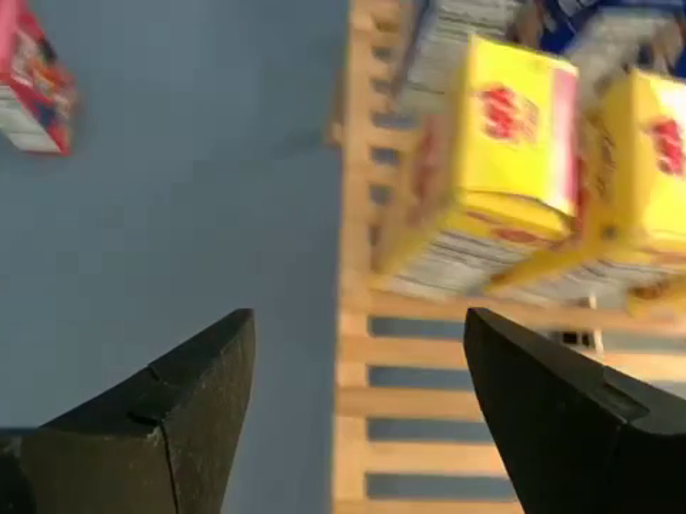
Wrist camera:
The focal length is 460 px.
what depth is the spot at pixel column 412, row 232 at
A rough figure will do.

0.20 meters

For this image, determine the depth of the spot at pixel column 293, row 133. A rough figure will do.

0.48 meters

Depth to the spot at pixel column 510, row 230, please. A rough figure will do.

0.16 meters

